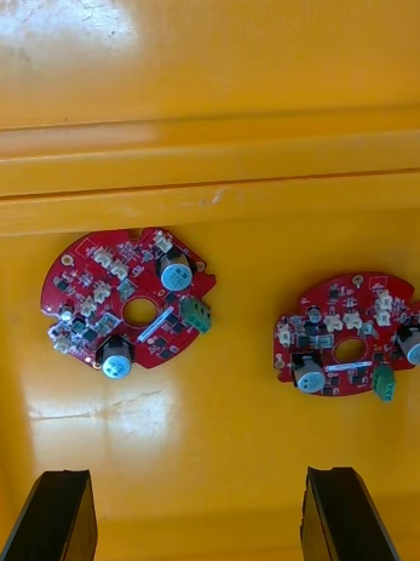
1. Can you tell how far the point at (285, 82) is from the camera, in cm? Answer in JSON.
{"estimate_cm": 23.1}
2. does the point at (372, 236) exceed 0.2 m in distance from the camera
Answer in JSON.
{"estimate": true}
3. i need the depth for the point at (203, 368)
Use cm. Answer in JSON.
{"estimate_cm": 29.3}
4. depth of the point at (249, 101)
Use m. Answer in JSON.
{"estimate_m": 0.233}
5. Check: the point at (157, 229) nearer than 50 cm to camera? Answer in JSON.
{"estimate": true}
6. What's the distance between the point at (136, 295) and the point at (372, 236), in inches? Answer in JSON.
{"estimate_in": 5.3}
